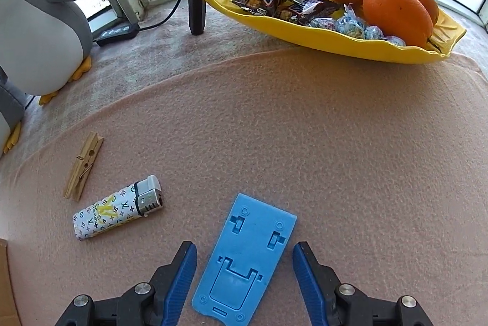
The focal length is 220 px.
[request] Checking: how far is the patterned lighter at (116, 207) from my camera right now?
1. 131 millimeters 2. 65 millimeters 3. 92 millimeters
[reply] 1.
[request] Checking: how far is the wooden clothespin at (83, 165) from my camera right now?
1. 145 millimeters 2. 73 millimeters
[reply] 1.
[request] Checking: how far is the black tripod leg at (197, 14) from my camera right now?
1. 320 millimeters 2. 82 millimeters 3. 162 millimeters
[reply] 3.
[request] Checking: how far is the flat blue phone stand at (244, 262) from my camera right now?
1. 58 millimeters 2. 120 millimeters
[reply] 2.
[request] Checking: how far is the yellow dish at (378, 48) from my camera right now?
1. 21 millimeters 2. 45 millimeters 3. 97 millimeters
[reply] 3.
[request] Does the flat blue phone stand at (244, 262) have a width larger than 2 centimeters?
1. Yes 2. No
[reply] 1.
